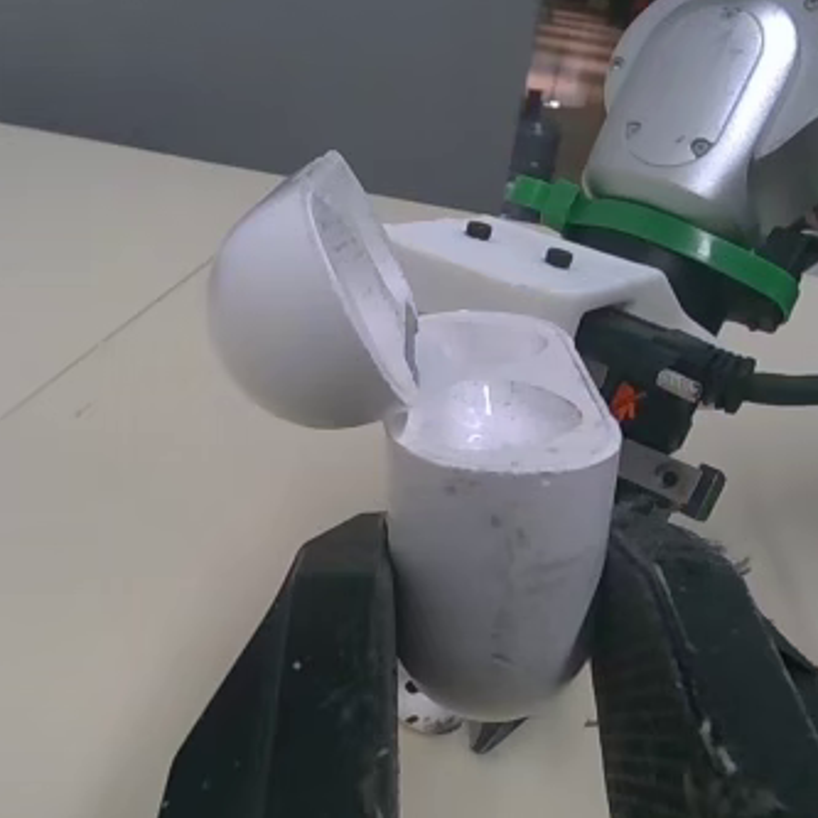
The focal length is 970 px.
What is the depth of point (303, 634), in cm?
7.2
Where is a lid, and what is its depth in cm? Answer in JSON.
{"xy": [310, 300], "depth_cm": 8.4}
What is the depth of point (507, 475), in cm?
7.6
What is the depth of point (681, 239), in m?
0.224
